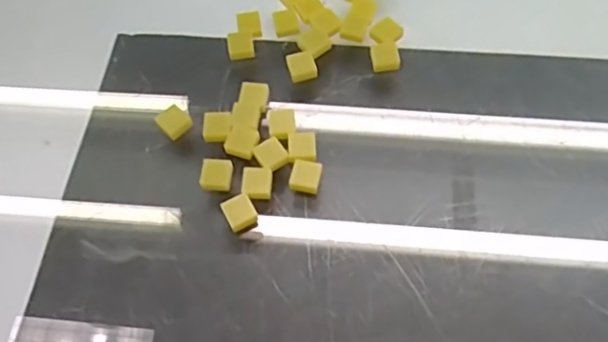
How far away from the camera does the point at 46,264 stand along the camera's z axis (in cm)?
21.7

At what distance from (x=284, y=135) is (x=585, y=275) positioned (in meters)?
0.61

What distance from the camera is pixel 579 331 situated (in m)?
0.69

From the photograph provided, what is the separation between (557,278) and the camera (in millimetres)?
706

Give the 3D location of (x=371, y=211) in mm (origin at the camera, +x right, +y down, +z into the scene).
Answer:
(123, 74, 1067)

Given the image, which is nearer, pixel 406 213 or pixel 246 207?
pixel 246 207

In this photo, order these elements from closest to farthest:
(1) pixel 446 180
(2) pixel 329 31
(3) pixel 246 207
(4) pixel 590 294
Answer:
(3) pixel 246 207 < (2) pixel 329 31 < (4) pixel 590 294 < (1) pixel 446 180

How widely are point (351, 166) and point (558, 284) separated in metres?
0.44

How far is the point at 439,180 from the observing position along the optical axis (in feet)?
3.43

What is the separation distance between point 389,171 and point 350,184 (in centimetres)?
7.4

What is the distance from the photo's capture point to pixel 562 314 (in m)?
0.70

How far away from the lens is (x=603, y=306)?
69.1cm

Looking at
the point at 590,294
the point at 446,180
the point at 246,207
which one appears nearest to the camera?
the point at 246,207

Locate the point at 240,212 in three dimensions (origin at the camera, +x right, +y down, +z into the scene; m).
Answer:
(-0.023, 0.015, 0.210)

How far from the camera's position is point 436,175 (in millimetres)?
1047

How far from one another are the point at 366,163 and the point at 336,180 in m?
0.06

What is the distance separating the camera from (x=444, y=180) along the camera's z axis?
104.4cm

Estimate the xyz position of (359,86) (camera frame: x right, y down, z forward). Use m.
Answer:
(0.126, -0.191, 1.327)

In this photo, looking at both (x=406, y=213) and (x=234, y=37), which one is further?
(x=406, y=213)

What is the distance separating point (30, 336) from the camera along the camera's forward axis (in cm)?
20.9

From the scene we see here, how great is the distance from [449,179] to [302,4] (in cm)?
83.6

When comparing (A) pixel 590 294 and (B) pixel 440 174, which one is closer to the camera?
(A) pixel 590 294
